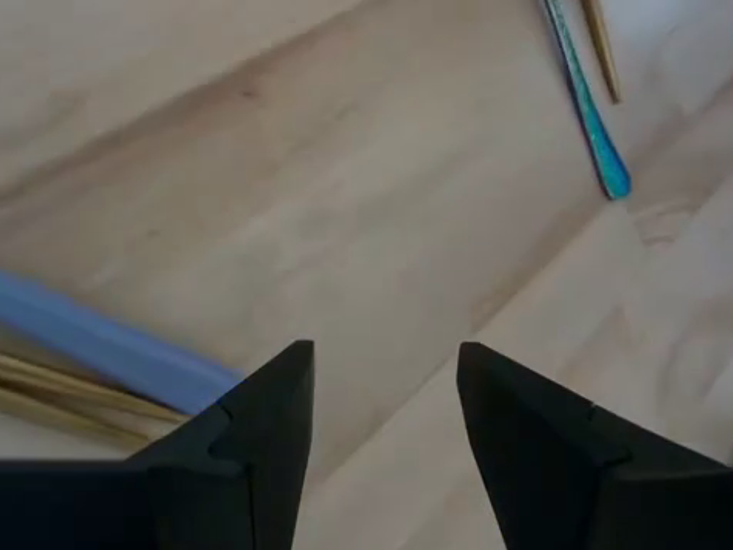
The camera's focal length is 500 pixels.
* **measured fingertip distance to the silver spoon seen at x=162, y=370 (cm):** 8.3
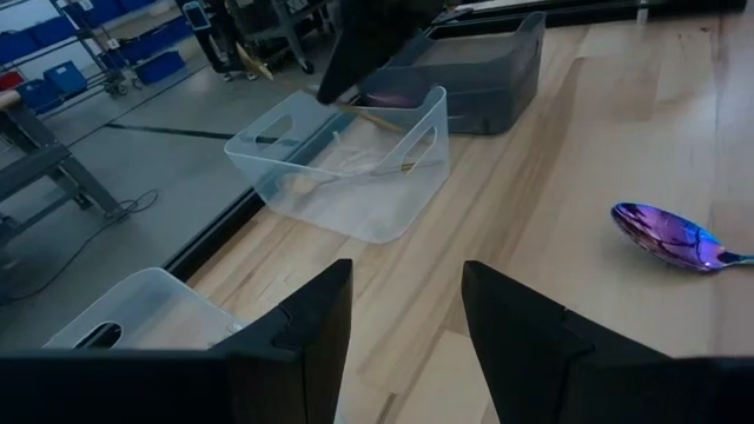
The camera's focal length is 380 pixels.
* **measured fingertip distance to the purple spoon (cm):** 20.5
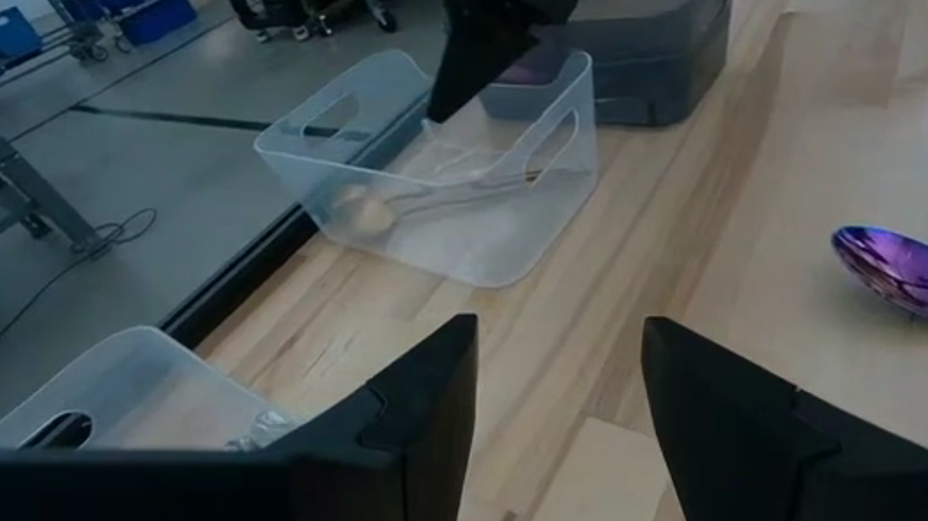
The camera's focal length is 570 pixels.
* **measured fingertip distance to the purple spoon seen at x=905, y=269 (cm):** 19.9
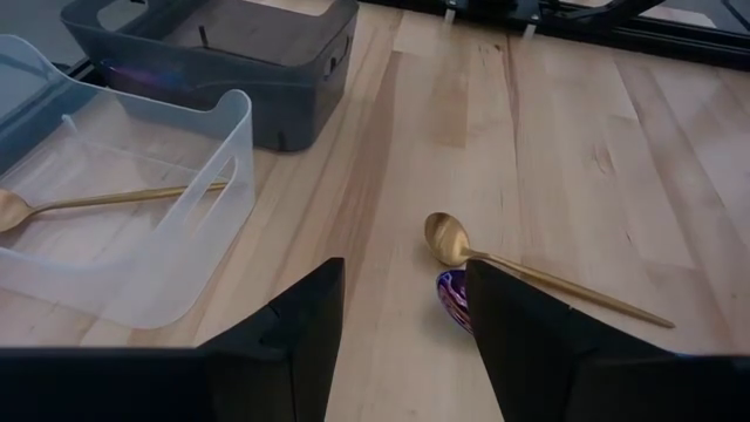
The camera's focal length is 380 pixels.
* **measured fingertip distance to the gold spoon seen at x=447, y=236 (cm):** 15.2
